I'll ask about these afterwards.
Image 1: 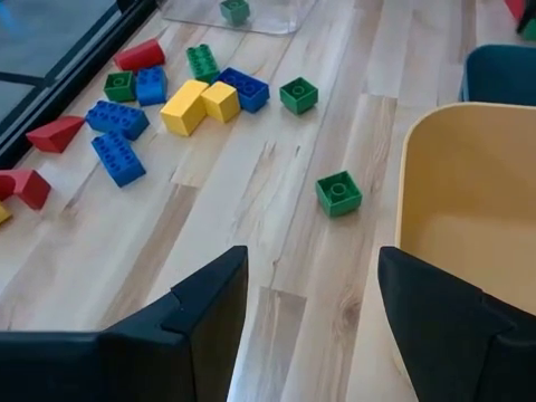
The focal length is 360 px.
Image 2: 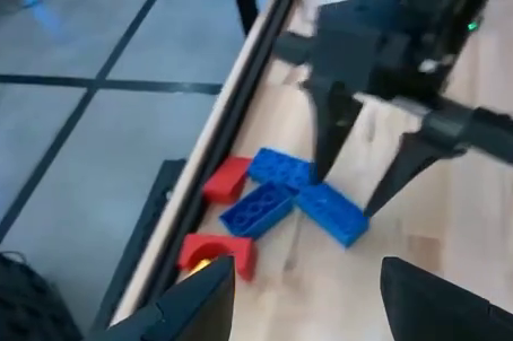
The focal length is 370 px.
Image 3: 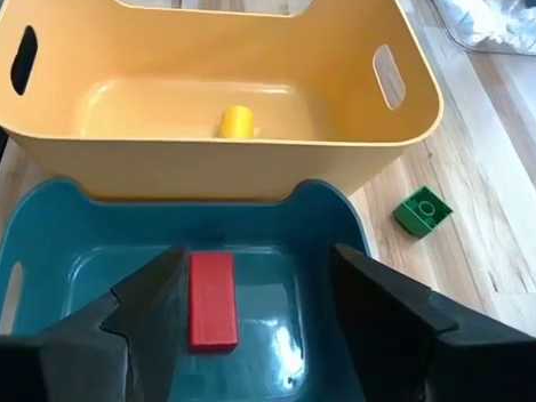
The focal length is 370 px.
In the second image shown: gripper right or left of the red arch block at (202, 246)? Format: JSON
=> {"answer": "right"}
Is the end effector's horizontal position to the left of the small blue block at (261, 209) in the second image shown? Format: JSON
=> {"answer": false}
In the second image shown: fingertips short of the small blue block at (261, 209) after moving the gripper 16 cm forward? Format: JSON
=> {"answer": true}
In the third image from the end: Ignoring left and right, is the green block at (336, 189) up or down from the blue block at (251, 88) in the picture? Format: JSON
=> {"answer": "down"}
